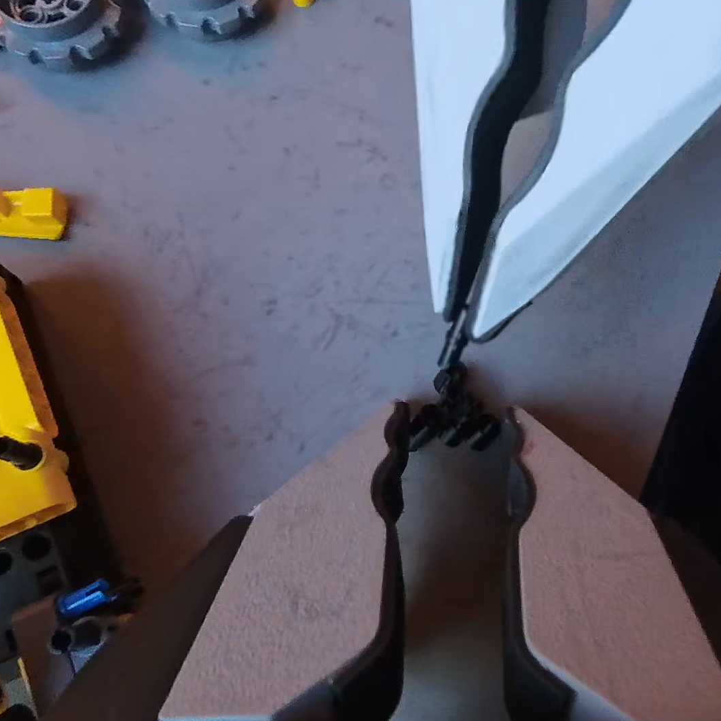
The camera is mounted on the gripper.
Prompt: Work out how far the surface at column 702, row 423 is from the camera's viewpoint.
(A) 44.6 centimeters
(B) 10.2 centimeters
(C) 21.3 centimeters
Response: C

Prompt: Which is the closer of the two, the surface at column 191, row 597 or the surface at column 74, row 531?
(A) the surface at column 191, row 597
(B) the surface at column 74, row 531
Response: A

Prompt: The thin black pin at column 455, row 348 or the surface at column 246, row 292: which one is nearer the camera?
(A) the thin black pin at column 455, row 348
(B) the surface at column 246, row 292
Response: A

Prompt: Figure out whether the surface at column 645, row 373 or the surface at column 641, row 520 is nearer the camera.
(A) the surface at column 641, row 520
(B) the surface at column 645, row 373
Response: A

